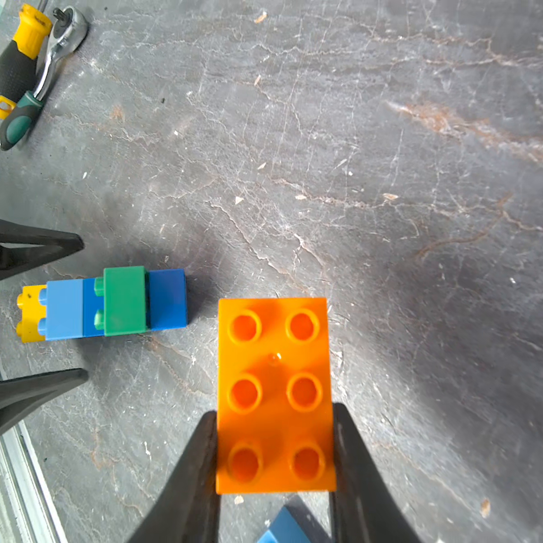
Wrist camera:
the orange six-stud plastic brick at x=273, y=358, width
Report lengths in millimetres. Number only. 32
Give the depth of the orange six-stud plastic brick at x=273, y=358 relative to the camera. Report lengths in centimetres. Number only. 8.7
